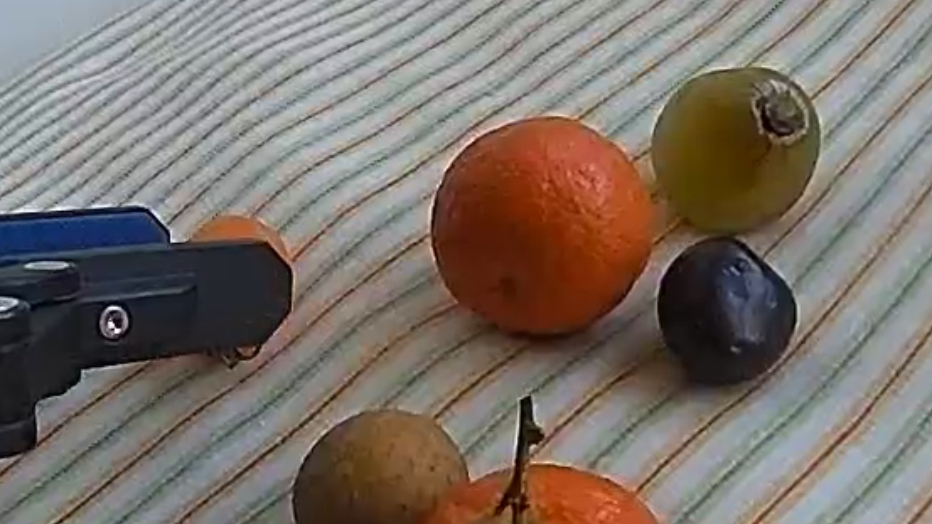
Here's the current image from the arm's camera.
### Wedging a spacer between the brown kiwi at (x=378, y=489) and the dark plum at (x=727, y=312), should it be placed just right or left of the brown kiwi at (x=378, y=489) in the image?
right

### Told to pick the object farther left in the photo, which should the robot choose: the brown kiwi at (x=378, y=489) or the dark plum at (x=727, y=312)?
the brown kiwi

### If the picture loses rows of pixels from its top, does the green fruit at (x=735, y=123) outlast the brown kiwi at (x=378, y=489)?
no

